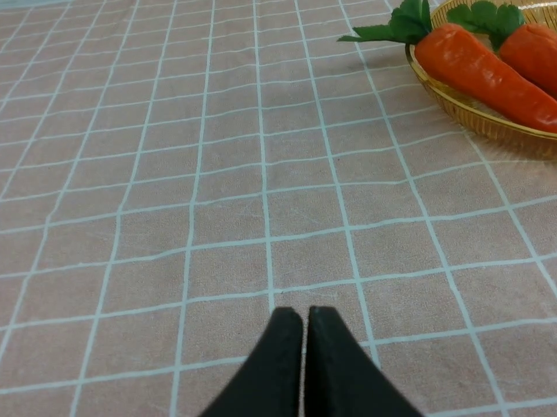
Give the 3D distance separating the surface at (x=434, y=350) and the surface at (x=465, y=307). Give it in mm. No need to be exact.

31 millimetres

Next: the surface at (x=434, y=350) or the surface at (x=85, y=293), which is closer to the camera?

The surface at (x=434, y=350)

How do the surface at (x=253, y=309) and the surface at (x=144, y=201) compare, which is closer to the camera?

The surface at (x=253, y=309)

